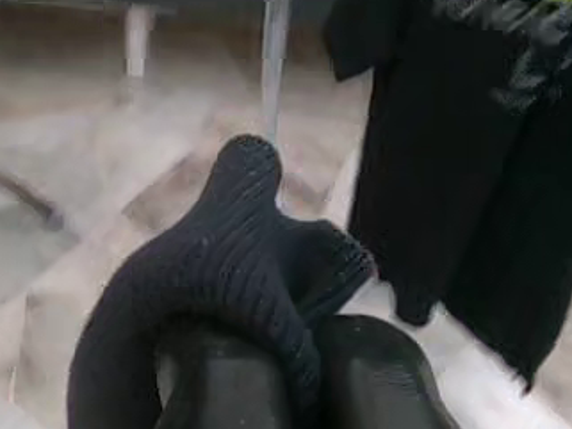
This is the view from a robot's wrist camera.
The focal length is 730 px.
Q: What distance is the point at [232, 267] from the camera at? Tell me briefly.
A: About 3.2 inches from the camera.
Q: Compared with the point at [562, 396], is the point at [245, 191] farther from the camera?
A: no
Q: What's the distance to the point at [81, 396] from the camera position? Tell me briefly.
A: I'd say 4.0 inches.
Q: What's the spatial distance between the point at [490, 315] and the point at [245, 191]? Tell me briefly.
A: ~33.8 inches
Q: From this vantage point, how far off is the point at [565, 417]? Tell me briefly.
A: Approximately 42.3 inches.
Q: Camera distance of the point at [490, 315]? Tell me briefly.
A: About 35.8 inches from the camera.
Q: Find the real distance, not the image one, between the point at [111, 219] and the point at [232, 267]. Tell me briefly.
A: Looks like 48.5 inches.
